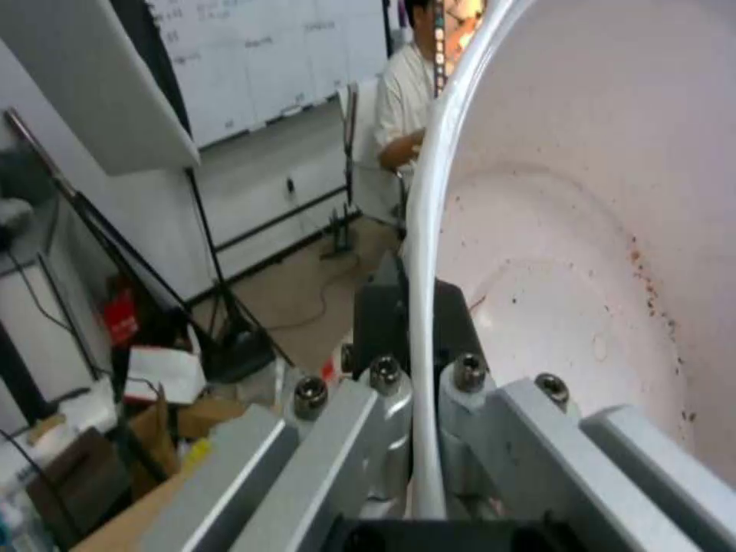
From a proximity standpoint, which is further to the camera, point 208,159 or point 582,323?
point 208,159

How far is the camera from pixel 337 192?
3277 mm

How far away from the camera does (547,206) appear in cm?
20.4

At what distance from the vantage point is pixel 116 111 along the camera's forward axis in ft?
4.266

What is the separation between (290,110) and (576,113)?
9.321 ft

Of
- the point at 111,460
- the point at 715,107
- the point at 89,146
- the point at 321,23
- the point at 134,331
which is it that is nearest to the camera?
the point at 715,107

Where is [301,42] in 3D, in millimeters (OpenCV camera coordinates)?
(-482, -1318, 2786)

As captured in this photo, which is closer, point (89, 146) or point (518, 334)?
point (518, 334)

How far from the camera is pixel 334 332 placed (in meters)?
2.335

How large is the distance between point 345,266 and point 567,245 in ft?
8.993

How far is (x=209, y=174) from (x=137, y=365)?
138.8 centimetres

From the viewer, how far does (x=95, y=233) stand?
85.30 inches

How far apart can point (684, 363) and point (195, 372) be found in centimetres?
182.3

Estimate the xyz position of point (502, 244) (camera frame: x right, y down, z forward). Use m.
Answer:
(0.073, -0.013, 0.201)

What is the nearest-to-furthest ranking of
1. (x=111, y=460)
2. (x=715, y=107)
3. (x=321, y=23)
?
1. (x=715, y=107)
2. (x=111, y=460)
3. (x=321, y=23)

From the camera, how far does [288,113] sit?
2.795 m

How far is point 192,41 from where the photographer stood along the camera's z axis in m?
2.361

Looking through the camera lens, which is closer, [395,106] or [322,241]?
[395,106]

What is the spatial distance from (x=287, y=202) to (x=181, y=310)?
3.713ft

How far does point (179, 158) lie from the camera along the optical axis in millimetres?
1443

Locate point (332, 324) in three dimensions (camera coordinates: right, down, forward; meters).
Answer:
(-0.216, 0.226, 2.398)

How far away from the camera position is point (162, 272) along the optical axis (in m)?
2.691

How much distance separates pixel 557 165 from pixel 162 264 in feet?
9.627
